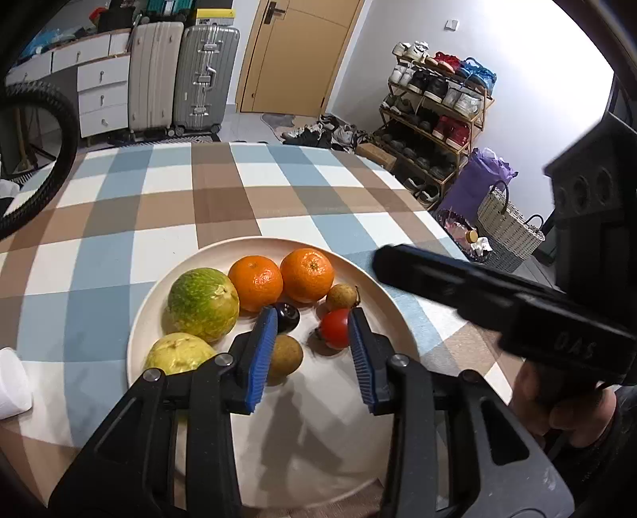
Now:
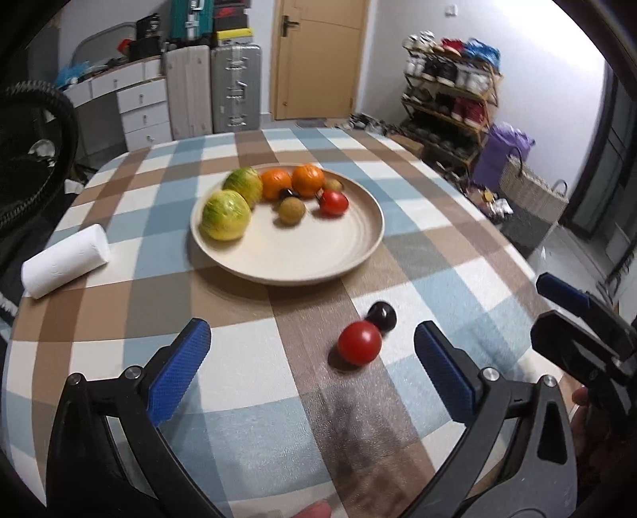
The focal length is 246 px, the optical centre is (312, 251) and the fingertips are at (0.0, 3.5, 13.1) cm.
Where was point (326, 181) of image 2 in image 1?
[335, 285]
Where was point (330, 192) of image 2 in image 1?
[339, 313]
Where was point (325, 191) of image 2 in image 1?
[331, 305]
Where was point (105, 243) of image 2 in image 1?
[20, 375]
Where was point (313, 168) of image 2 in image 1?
[317, 256]
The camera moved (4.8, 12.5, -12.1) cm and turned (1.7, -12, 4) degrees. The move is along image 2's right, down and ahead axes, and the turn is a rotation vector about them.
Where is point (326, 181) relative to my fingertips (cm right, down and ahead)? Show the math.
Match in image 1: (335, 285)
Lens distortion: small
Corrected for the turn = (335, 285) rotated by (-1.7, 12, -4) degrees = (392, 291)
Disparity in y = 291 − 181 = 110 px
Pixels from centre = 291 − 251 = 40 px
Depth = (focal length × move down − pixels from centre × move ahead) / disparity = (246 × 12.5 − 40 × (-12.1)) / 110 = (3075 − (-484)) / 110 = 3559 / 110 = 32.4 cm
Right of the camera ≈ 1.9 cm
Down from the camera ≈ -9.5 cm
Offset = (right, down, depth) − fingertips = (1.9, -9.5, 32.4) − (0.0, 3.5, 13.1) = (1.9, -13.0, 19.3) cm
Between the fingers? no
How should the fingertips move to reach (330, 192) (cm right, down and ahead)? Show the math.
Match in image 1: (339, 313)
Lens distortion: small
Corrected for the turn = (339, 313) rotated by (-1.7, 12, -4) degrees = (398, 320)
Disparity in y = 320 − 192 = 128 px
Pixels from centre = 320 − 251 = 69 px
Depth = (focal length × move down − pixels from centre × move ahead) / disparity = (246 × 12.5 − 69 × (-12.1)) / 128 = (3075 − (-834.9)) / 128 = 3909.9 / 128 = 30.5 cm
Right of the camera ≈ 2.2 cm
Down from the camera ≈ -7.5 cm
Offset = (right, down, depth) − fingertips = (2.2, -7.5, 30.5) − (0.0, 3.5, 13.1) = (2.2, -11.0, 17.4) cm
Between the fingers? no
